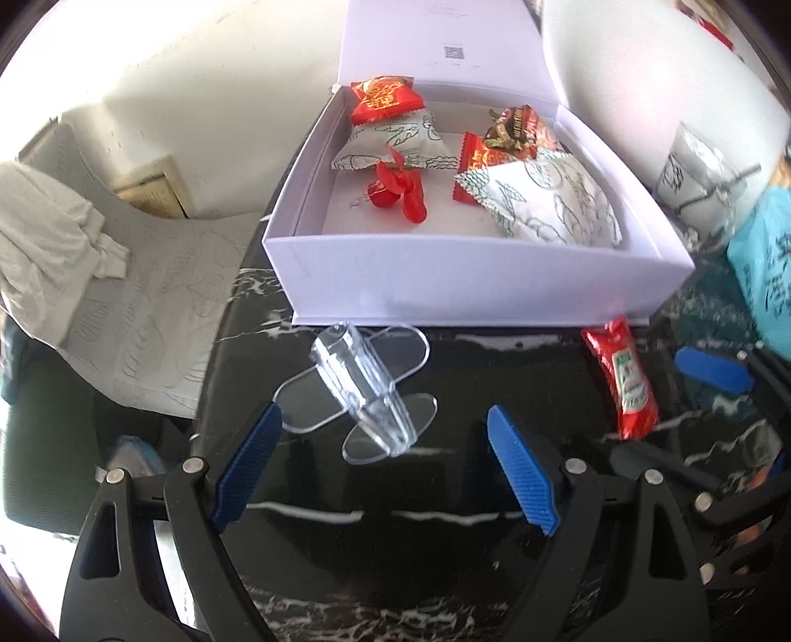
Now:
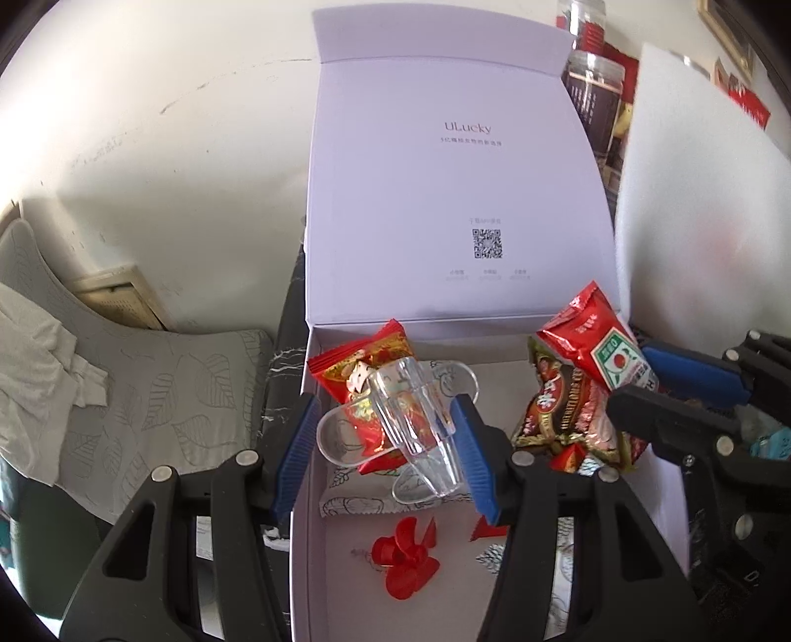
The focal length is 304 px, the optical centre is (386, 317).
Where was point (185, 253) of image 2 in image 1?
[220, 137]
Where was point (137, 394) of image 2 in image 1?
[156, 266]
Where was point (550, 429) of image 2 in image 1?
[506, 134]
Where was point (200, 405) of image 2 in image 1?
[217, 267]
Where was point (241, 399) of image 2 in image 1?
hidden
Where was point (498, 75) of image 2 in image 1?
out of view
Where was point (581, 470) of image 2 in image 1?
[537, 156]
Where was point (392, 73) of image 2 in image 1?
out of view
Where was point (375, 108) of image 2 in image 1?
out of view
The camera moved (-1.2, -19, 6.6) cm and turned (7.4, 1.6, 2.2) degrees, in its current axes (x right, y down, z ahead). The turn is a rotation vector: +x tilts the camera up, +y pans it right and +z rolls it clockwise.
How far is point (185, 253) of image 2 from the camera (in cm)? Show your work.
In image 1: (220, 137)
Lens distortion: too large to triangulate
Depth by eye: about 47.2 cm
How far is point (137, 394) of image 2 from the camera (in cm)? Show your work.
In image 1: (156, 266)
Lens distortion: too large to triangulate
Depth by eye: about 47.2 cm
